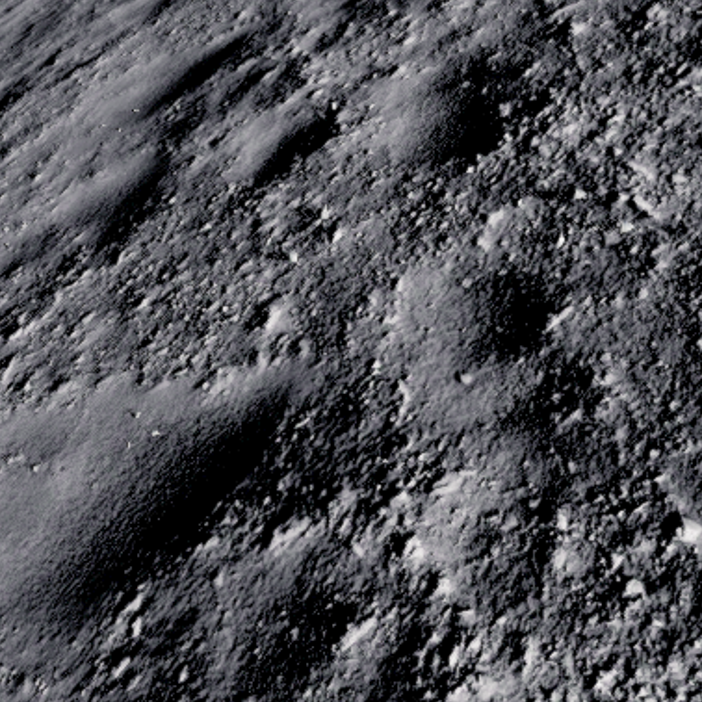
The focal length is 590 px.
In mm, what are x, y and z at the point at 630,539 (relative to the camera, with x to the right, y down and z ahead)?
(746, 526, 1705)

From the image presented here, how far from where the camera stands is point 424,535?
1850 mm

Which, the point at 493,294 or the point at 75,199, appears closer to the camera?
the point at 493,294

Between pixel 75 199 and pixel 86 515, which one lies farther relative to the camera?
pixel 75 199

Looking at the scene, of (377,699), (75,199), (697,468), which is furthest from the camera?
(75,199)

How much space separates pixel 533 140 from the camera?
308 centimetres

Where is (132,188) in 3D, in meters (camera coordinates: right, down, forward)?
(-1.53, -1.11, 4.11)

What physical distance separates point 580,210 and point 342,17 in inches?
122

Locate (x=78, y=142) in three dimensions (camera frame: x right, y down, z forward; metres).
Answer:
(-2.34, -1.76, 5.02)

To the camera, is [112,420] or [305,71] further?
[305,71]

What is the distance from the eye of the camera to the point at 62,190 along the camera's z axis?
449cm

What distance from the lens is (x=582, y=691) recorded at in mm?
1475

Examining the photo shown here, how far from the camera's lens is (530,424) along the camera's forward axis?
2.03 m

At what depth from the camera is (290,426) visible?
229 centimetres

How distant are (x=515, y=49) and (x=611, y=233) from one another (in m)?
1.70

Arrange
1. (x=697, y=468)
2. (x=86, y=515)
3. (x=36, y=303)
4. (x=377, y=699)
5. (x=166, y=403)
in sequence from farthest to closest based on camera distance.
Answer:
(x=36, y=303) → (x=166, y=403) → (x=86, y=515) → (x=697, y=468) → (x=377, y=699)

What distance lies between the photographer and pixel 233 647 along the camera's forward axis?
174 centimetres

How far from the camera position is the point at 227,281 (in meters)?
3.06

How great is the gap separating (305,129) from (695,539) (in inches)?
123

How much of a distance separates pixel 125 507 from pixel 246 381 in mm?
732

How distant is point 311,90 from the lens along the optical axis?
13.9 ft

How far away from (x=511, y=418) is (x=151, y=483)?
1383 millimetres

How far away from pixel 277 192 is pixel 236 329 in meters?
1.06
